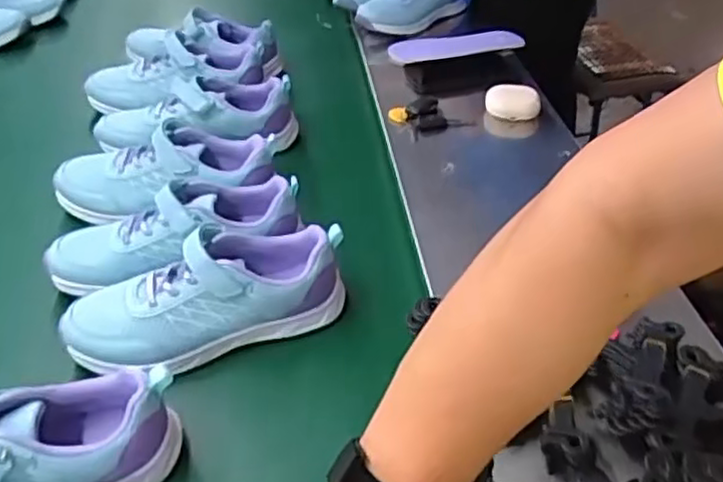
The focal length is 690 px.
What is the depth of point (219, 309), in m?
0.582
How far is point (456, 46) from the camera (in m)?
1.132
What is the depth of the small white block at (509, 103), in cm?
96.0
